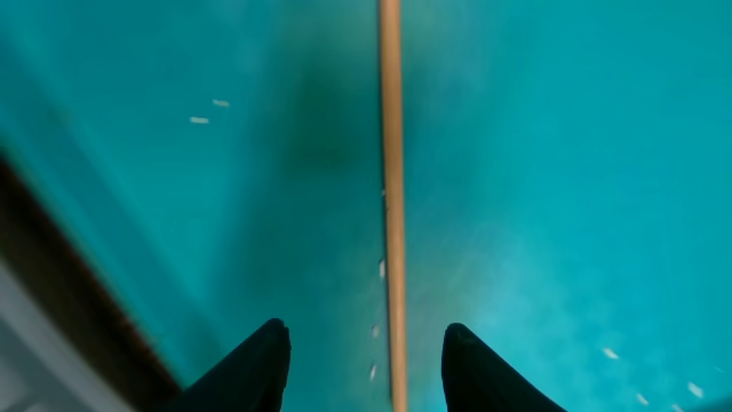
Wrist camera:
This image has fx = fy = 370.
- how far away is the chopstick near (x=390, y=206) from the camera in this shot
1) 137 mm
2) 219 mm
- 1
- how far away is the surface at (x=667, y=34) from the camera in this shot
1) 196 mm
2) 120 mm
3) 74 mm
- 2
- how far away is the surface at (x=565, y=358) from the camera in this shot
1) 275 mm
2) 161 mm
3) 94 mm
- 2
- how far away is the surface at (x=458, y=92) from the camera in this shot
1) 125 mm
2) 71 mm
- 1
- how far away is the surface at (x=199, y=149) from the camera in this shot
1) 253 mm
2) 962 mm
3) 130 mm
4) 494 mm
- 3
- how far away is the surface at (x=604, y=112) from the camera in this shot
1) 61 mm
2) 128 mm
3) 29 mm
- 2
